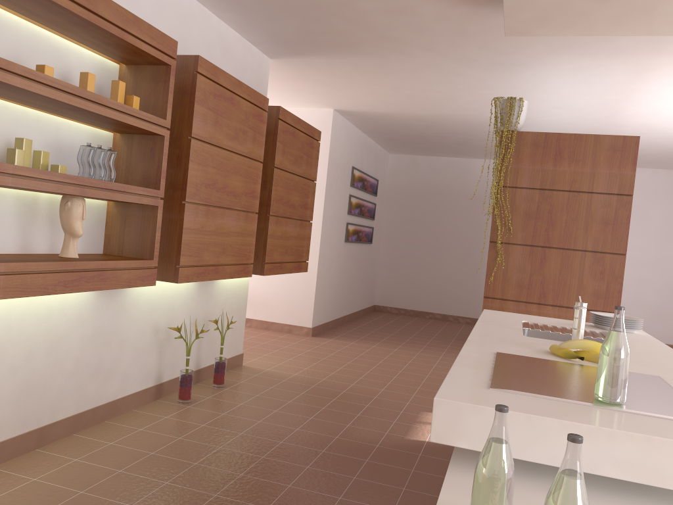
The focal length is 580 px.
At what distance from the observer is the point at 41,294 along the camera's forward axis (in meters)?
2.19

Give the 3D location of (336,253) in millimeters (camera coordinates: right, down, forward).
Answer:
(4, 12, 7016)

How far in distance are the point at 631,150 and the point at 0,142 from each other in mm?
3691

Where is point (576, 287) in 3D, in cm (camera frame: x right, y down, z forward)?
(165, 24, 402)

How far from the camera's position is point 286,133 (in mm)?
4245

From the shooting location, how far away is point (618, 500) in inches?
47.8

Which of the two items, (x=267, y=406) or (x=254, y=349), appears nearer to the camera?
(x=267, y=406)

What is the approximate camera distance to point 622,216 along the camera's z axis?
12.9 feet

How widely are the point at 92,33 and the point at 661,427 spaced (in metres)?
2.45

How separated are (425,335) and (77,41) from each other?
5592mm

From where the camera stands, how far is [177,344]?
3.81 meters

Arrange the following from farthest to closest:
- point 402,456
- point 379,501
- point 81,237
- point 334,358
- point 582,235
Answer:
point 334,358
point 582,235
point 402,456
point 81,237
point 379,501

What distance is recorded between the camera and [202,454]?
2868mm

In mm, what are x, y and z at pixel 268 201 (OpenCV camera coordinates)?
(-480, -360, 4116)

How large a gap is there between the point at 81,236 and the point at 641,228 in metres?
7.79

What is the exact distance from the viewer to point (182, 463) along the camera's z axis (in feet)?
8.95

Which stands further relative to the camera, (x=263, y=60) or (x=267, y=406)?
(x=263, y=60)

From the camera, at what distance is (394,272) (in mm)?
9176

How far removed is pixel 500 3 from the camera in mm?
3215

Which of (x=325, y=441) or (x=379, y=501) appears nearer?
(x=379, y=501)

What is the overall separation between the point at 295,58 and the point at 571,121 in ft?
9.57

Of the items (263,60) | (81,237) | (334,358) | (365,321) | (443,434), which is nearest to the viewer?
(443,434)

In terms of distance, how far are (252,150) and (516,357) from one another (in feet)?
7.84
